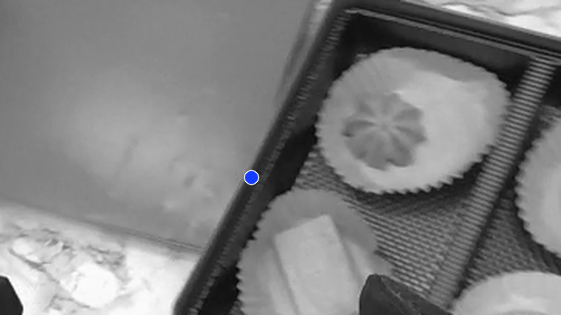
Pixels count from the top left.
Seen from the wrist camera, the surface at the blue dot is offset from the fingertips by 3.0 centimeters to the right.
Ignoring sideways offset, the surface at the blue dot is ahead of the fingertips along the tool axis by 13.5 centimeters.
